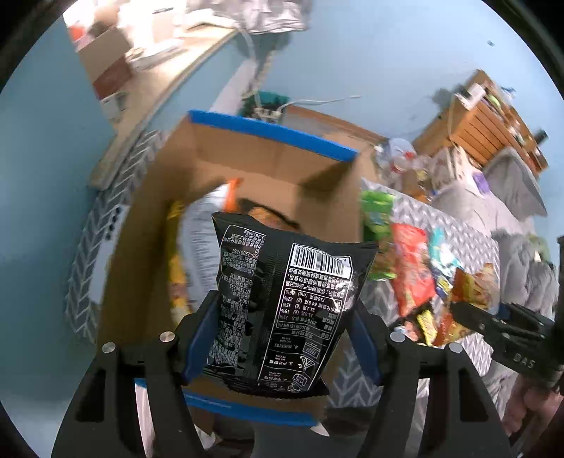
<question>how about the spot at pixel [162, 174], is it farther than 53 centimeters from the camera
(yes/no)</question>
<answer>no</answer>
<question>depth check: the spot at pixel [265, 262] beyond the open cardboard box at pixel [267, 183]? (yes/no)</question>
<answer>no</answer>
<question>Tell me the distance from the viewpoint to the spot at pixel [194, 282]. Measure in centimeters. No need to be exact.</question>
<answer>20 centimeters</answer>
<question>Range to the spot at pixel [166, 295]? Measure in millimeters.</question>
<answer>249 millimeters</answer>
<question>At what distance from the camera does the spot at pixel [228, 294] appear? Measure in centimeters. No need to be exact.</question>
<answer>10 centimeters</answer>
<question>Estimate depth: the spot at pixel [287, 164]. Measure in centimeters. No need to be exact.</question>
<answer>29 centimeters</answer>
